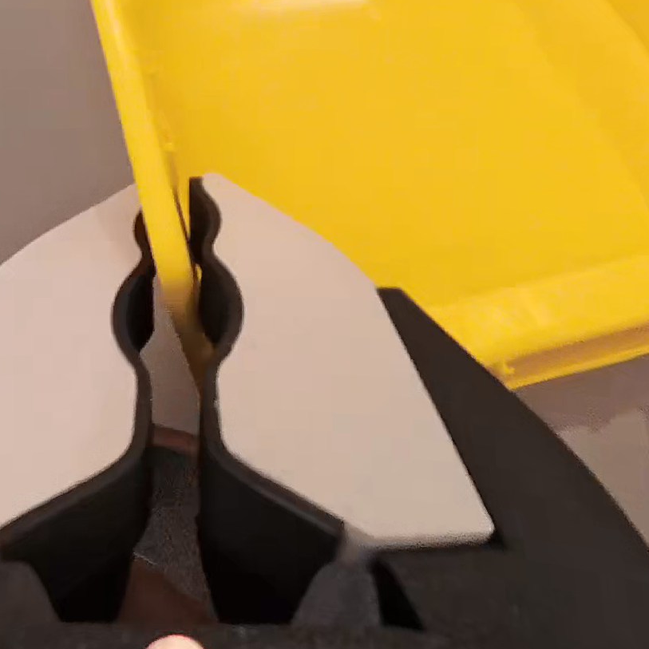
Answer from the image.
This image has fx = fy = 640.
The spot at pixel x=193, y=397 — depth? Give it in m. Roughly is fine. Close to 0.19 meters.
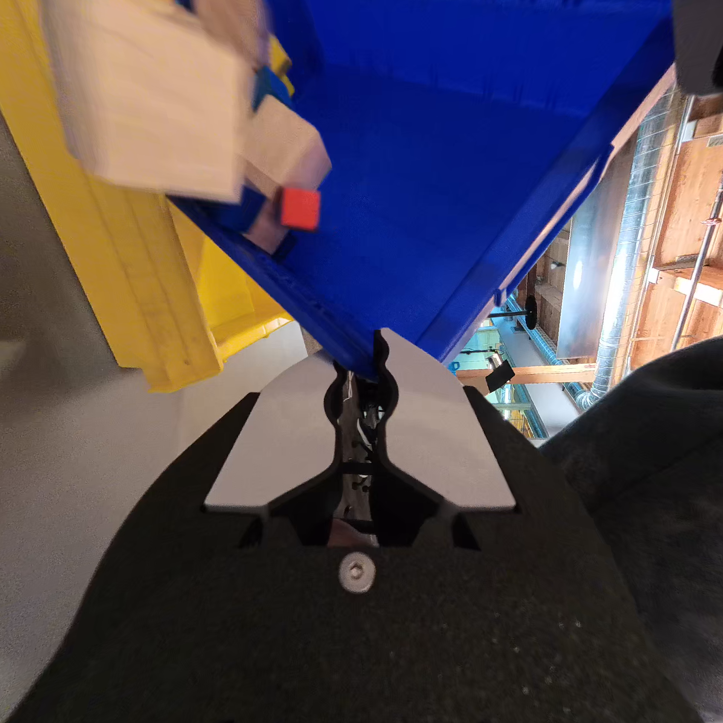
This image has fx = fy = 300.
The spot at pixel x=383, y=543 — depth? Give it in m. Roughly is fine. Close to 0.19 meters.
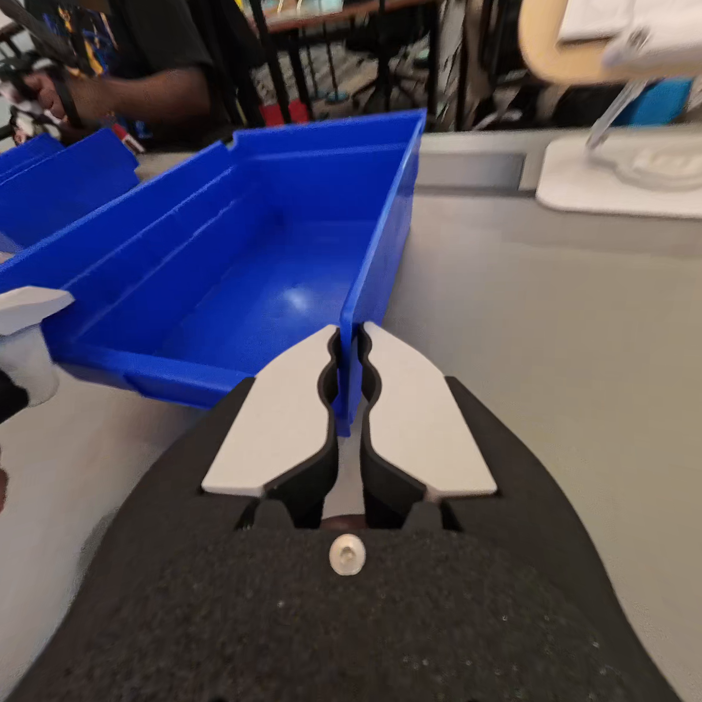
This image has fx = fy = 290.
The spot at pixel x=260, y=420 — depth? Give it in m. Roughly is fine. Close to 0.08 meters.
